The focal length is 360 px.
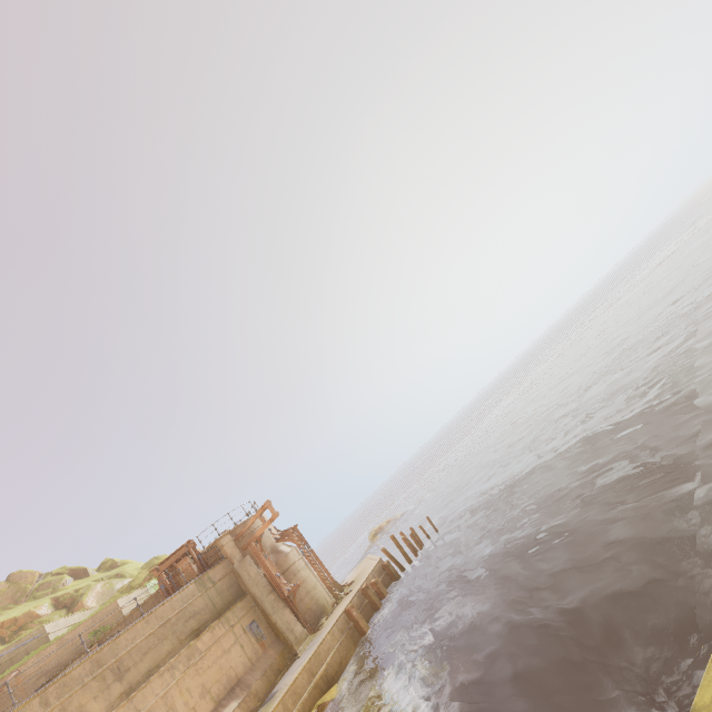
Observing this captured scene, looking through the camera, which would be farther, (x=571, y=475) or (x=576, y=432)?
(x=576, y=432)

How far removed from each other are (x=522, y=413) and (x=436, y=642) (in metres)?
37.0

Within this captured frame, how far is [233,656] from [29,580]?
945 inches

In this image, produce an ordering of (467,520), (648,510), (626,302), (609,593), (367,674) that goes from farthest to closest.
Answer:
(626,302) → (467,520) → (367,674) → (648,510) → (609,593)

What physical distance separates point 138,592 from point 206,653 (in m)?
9.31

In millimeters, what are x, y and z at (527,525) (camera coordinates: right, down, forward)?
(7748, 7647, 16047)

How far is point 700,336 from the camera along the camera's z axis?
1886 cm

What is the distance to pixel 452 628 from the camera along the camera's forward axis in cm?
1368

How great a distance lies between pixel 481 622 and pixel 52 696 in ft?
49.2

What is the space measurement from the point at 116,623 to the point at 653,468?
26595 millimetres

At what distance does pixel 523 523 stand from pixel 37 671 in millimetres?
24260

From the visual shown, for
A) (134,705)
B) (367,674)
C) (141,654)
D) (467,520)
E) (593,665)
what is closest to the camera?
(593,665)

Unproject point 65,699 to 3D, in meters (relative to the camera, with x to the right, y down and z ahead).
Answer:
(-10.06, 11.86, 12.30)

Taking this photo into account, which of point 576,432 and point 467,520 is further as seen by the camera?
point 467,520

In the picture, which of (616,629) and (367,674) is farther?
(367,674)

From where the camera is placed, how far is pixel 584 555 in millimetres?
10992

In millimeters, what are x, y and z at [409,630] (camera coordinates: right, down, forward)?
(2517, 12794, 16609)

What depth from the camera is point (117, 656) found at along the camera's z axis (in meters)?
13.9

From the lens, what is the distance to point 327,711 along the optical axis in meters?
13.8

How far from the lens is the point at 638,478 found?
1222cm

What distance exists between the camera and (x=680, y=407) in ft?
46.2

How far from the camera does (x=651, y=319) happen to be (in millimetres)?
31797

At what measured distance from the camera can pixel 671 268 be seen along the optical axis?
4922cm
